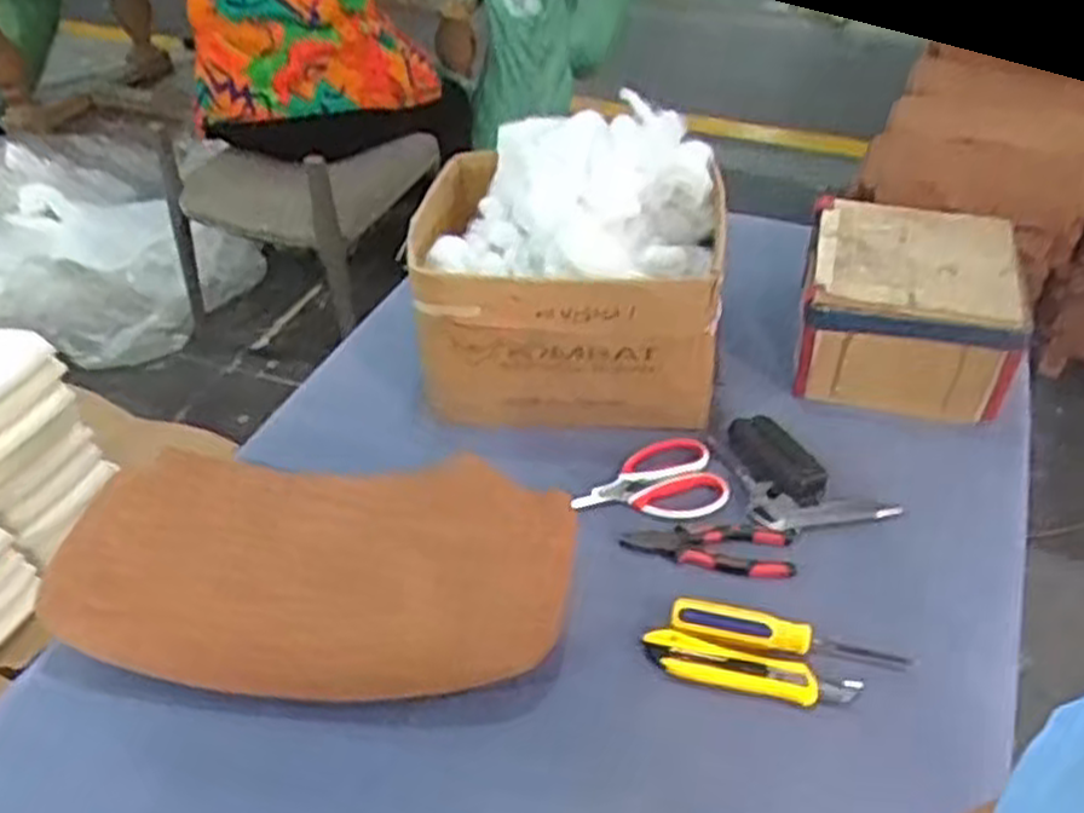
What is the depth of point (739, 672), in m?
0.741
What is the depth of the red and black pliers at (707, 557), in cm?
84.7
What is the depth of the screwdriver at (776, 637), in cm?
76.9
